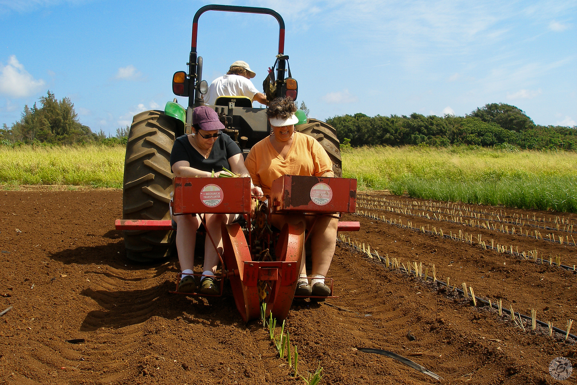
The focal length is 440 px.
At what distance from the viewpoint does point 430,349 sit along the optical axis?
2.41 metres

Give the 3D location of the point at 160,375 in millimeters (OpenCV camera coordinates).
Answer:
(-561, 799, 1914)

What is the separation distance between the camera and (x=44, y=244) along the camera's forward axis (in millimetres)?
4496

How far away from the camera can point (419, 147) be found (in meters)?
22.6

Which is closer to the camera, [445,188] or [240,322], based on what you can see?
[240,322]

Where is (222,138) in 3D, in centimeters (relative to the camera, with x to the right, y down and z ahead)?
(-52, -42, 341)

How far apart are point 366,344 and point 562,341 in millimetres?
1083

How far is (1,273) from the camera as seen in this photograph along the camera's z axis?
343 centimetres

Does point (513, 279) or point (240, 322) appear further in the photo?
point (513, 279)

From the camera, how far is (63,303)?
289 cm

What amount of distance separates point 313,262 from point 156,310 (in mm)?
1074

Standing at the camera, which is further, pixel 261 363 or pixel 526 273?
pixel 526 273

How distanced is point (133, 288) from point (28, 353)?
1238mm

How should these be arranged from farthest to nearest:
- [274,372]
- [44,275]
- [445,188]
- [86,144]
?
[86,144] > [445,188] > [44,275] > [274,372]

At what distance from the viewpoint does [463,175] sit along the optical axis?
1415 centimetres

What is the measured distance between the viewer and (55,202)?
8.00 metres

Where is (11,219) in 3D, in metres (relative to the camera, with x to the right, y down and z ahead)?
(-3.79, 0.37, 5.97)

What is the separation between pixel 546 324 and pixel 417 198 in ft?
28.6

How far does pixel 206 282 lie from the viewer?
9.18 ft

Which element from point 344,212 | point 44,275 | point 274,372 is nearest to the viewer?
point 274,372

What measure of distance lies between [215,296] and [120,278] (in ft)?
3.96

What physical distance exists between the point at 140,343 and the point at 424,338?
1586 millimetres

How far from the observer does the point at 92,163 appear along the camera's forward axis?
1245cm
